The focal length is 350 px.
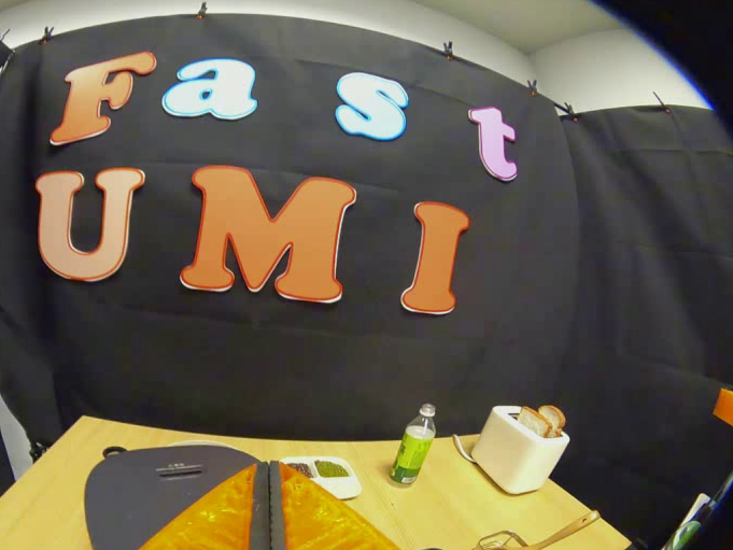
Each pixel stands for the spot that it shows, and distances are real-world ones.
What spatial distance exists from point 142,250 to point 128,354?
0.30 m

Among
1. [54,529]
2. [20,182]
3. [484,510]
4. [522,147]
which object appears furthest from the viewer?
[522,147]

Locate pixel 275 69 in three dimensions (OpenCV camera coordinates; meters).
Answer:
(-0.180, -0.625, 0.736)

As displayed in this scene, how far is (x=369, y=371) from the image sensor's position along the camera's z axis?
837mm

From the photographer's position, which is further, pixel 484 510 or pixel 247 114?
pixel 247 114

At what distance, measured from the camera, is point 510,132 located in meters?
0.95

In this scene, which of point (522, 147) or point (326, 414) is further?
point (522, 147)

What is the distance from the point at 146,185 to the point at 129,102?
29.0cm

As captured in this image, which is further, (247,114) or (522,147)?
(522,147)

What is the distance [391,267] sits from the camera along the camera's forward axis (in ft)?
2.74

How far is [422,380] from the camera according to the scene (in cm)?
88.4

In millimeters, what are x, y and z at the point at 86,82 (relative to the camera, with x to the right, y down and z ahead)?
(-679, -666, 569)

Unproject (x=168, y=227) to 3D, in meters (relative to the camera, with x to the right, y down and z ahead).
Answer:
(-0.432, -0.134, 0.671)

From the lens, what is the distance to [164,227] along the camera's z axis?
0.67 meters

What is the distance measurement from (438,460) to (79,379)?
101.2 cm

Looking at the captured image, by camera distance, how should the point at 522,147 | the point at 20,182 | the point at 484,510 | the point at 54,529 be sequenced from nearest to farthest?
the point at 54,529 → the point at 484,510 → the point at 20,182 → the point at 522,147

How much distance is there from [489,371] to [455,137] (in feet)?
2.47

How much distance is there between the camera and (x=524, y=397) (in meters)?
1.01

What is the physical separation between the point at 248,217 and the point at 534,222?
2.737 feet

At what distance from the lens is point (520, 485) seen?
53.3cm

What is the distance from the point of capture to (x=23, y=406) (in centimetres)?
57.9

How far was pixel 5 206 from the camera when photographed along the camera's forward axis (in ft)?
1.77

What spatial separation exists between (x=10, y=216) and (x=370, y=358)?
111.2 centimetres
